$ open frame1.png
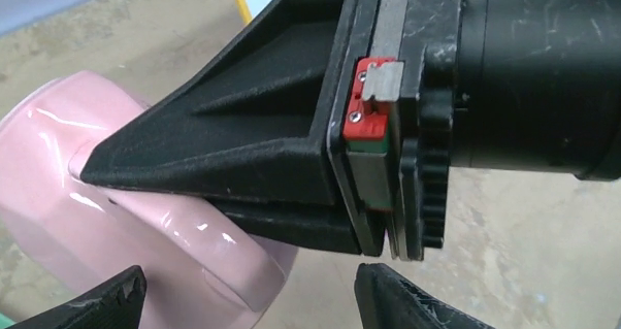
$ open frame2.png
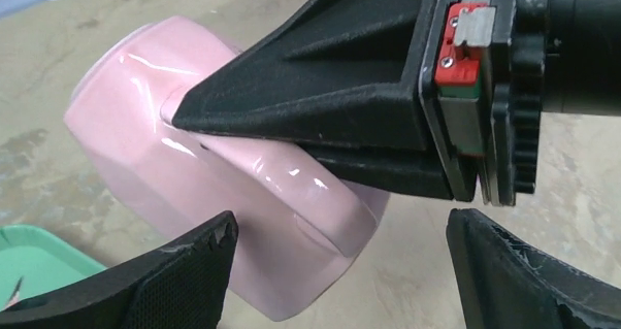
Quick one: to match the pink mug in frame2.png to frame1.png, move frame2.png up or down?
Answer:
down
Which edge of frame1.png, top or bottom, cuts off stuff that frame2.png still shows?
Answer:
bottom
